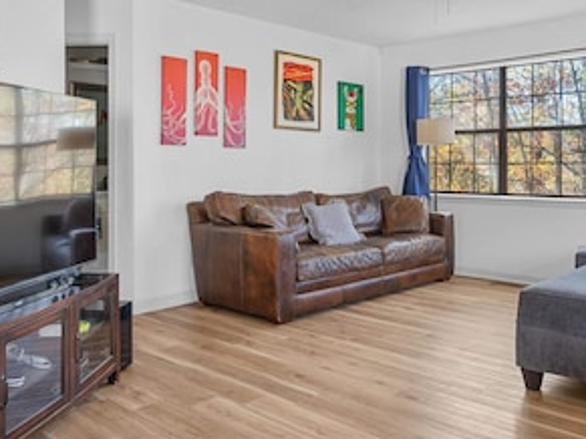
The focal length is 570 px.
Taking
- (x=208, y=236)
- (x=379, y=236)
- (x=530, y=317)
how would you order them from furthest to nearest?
(x=379, y=236) → (x=208, y=236) → (x=530, y=317)

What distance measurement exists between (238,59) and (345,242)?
6.29 ft

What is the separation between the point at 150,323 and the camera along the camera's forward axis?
4.36 meters

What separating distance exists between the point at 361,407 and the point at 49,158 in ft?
6.10

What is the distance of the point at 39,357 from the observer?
2.60m

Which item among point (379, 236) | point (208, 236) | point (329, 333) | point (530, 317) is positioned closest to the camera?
point (530, 317)

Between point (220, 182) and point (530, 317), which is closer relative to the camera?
point (530, 317)

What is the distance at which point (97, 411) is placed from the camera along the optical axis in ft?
9.32

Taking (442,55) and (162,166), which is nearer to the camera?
(162,166)

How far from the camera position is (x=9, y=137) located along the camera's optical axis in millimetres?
2474

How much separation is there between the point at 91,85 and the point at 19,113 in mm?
3922

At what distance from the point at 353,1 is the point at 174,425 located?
3428mm

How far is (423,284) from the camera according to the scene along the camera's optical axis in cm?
538

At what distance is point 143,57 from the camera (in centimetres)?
455

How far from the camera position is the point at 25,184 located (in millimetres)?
2605

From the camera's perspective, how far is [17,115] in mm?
2502

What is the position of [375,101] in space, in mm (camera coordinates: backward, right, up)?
(-6575, 989, 1395)

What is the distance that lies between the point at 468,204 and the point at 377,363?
9.81 feet

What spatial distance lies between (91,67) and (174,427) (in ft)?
15.0

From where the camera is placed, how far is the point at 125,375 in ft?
10.8

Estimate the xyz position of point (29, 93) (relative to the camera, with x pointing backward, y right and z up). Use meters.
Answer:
(-2.57, -1.13, 0.56)

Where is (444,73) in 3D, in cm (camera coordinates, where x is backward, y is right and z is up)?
(-612, 169, 163)

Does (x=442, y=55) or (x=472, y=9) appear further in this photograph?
(x=442, y=55)
